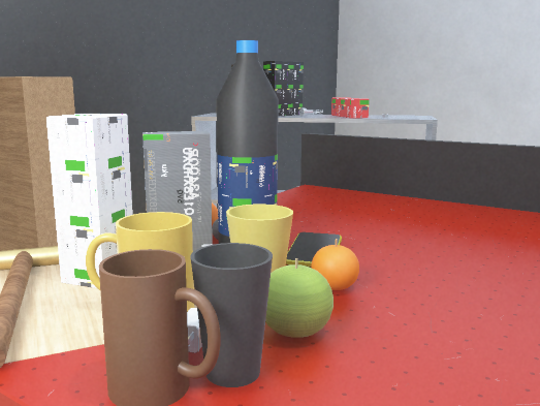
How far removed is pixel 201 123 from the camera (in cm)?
198.6

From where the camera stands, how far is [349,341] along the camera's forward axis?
521 millimetres

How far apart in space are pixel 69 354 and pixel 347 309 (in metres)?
0.303

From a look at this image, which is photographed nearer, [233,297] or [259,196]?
[233,297]

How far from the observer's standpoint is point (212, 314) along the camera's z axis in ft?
1.276

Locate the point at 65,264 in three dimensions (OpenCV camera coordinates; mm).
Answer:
(-264, 80, 650)

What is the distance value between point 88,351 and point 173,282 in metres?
0.163

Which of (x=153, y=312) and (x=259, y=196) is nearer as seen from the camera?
(x=153, y=312)

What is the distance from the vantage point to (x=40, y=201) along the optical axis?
2.403m

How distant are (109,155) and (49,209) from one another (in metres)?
2.019

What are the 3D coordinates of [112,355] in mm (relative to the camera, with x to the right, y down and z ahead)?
(-125, 121, 400)

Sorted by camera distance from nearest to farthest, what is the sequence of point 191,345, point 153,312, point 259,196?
1. point 153,312
2. point 191,345
3. point 259,196

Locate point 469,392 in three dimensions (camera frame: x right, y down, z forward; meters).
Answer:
(0.167, 0.159, 0.439)

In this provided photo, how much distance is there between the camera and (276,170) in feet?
2.416

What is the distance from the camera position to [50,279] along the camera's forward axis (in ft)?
2.199

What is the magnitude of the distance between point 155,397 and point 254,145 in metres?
0.384

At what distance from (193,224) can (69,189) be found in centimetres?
18.3

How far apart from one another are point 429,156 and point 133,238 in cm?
80.8

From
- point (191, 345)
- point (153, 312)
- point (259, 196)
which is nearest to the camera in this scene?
point (153, 312)

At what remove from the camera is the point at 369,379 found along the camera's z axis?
0.454m

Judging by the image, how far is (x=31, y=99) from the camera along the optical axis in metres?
2.298

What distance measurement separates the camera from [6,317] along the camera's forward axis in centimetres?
50.5

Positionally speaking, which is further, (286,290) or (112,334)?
(286,290)
